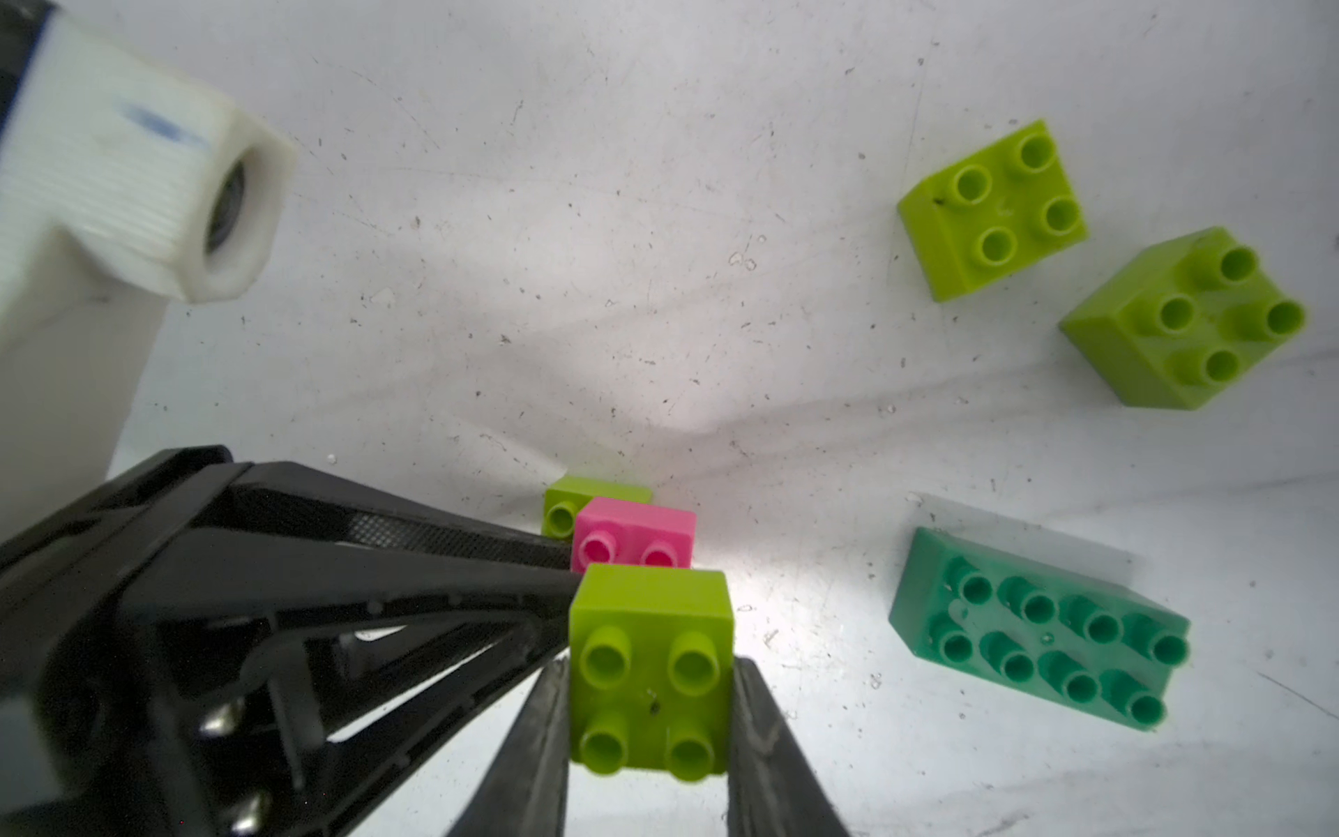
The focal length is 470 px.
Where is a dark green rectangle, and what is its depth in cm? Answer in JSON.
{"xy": [1035, 630], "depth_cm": 12.8}
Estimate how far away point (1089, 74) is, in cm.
13.6
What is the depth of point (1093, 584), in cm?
13.3
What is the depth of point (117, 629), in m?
0.07
